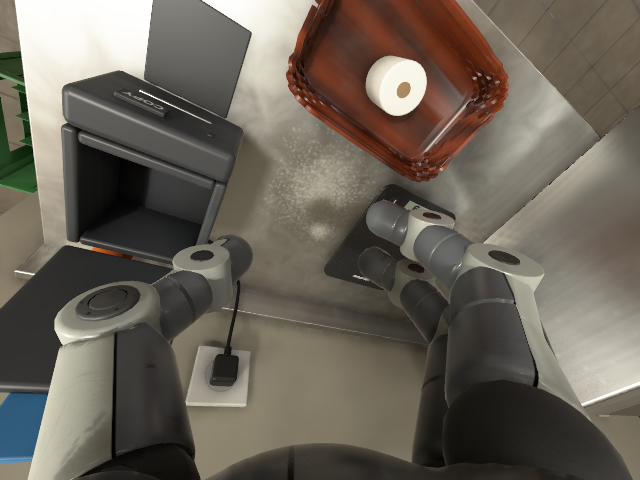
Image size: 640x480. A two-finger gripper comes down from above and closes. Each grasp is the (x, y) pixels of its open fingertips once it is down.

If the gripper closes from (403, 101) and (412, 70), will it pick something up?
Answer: No

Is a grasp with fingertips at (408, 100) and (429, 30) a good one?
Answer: No

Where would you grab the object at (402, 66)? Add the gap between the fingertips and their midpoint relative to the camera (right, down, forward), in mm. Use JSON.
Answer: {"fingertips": [[376, 117], [410, 46]], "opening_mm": 74, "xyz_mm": [83, -178, 289]}

